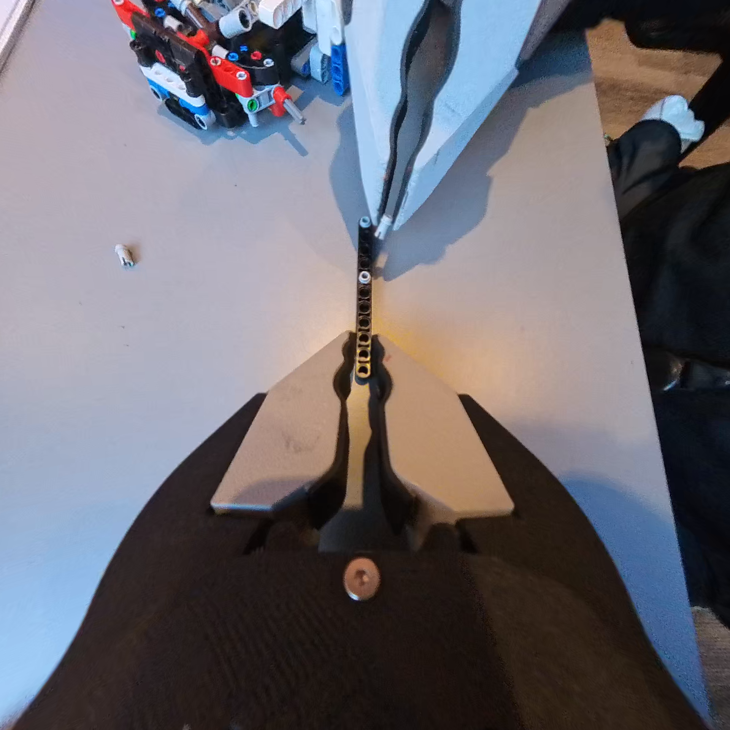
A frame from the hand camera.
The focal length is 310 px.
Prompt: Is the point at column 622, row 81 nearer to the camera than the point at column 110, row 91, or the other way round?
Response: the point at column 110, row 91

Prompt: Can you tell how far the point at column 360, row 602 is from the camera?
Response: around 4.8 cm

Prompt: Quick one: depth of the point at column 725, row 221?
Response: around 19.1 cm

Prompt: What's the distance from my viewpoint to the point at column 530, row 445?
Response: around 14.9 cm

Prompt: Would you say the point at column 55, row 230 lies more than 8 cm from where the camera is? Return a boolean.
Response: true

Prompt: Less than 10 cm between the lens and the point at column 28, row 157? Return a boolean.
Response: false

